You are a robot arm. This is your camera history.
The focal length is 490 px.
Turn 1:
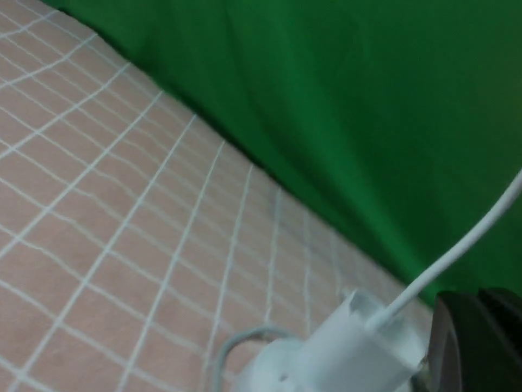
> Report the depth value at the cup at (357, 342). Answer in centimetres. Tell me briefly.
Roughly 33.3 cm from the viewpoint.
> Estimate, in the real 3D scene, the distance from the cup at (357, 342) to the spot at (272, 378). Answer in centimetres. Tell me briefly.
I get 6.2 cm.
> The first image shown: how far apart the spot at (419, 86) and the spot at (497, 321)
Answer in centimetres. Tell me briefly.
It comes to 55.1 cm.
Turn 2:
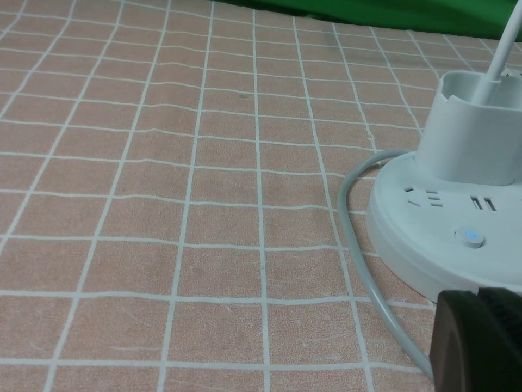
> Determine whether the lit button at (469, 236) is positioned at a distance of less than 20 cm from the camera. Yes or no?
no
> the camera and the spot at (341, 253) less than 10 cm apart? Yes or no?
no
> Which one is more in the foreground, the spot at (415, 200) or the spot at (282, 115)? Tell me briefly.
The spot at (415, 200) is nearer the lens.
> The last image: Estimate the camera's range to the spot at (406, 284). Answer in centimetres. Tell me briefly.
About 29.1 cm from the camera.
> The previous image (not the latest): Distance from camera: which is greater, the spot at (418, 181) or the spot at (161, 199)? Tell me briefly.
It's the spot at (418, 181).
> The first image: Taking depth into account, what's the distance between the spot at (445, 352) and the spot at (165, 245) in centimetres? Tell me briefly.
That's roughly 33.4 cm.
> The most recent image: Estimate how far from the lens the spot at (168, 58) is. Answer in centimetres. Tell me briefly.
50.5 cm.
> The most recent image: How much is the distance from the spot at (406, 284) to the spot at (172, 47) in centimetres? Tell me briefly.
Around 36.2 cm, point to point.
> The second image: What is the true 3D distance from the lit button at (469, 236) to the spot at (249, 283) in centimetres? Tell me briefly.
Straight line: 12.9 cm.
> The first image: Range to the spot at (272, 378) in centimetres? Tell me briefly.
That's 32.4 cm.
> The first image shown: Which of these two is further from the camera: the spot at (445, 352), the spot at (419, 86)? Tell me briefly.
Looks like the spot at (419, 86).
